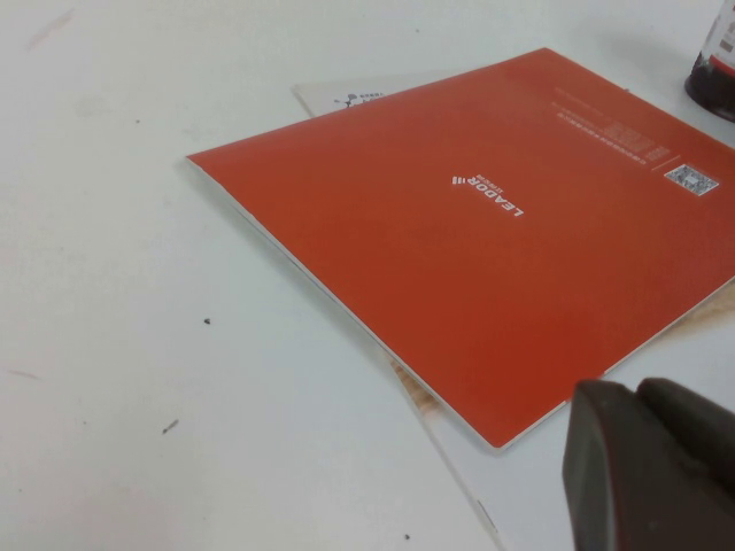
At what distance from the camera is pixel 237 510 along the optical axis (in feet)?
0.739

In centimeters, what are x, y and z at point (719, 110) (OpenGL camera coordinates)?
(22.7, 11.2, -45.9)

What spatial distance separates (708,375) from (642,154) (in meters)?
0.161

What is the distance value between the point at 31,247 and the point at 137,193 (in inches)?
2.18

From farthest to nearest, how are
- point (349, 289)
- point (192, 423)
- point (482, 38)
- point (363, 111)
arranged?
1. point (482, 38)
2. point (363, 111)
3. point (349, 289)
4. point (192, 423)

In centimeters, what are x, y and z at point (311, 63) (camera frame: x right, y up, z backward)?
(-3.8, 14.3, -45.9)

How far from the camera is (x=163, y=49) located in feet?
1.479

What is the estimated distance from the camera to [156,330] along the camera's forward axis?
11.00 inches

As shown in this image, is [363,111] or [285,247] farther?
[363,111]

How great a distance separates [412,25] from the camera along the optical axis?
517 millimetres

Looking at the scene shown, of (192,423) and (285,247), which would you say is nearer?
(192,423)

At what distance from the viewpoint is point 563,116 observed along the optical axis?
16.65 inches

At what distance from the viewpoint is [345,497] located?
23.1cm

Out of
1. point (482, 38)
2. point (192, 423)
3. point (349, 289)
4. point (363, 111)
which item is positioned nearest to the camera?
point (192, 423)

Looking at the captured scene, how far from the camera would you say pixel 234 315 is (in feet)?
0.945

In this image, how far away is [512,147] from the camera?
39.1cm

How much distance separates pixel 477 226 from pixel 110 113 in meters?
0.215

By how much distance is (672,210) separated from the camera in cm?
36.0

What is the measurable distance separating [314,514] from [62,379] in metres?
0.108

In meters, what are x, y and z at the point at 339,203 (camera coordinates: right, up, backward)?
(-0.015, 0.038, -0.339)

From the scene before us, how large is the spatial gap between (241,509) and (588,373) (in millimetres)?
139

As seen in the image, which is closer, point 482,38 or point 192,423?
point 192,423

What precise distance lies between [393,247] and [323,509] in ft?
0.424
